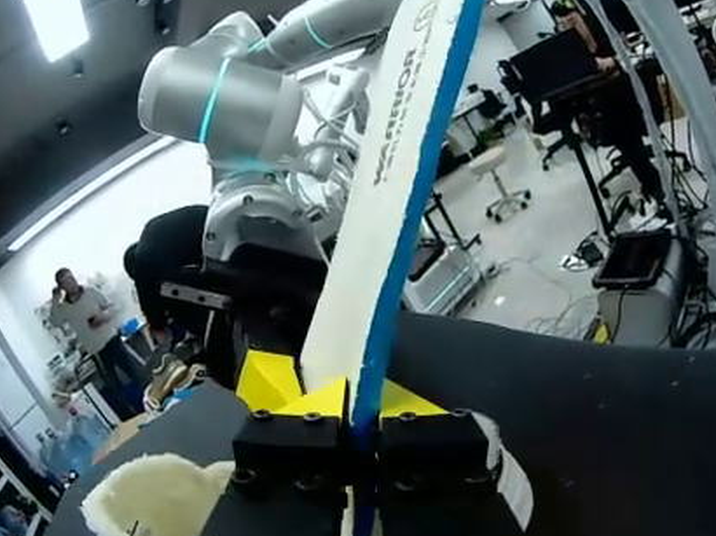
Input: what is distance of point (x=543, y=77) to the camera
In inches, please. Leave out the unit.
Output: 51
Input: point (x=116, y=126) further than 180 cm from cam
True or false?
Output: true
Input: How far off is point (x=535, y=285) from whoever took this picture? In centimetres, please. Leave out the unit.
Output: 167
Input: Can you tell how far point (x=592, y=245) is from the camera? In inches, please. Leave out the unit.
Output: 61
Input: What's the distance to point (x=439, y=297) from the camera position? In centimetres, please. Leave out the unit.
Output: 177
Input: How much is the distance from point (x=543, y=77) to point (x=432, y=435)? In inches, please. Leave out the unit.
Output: 66
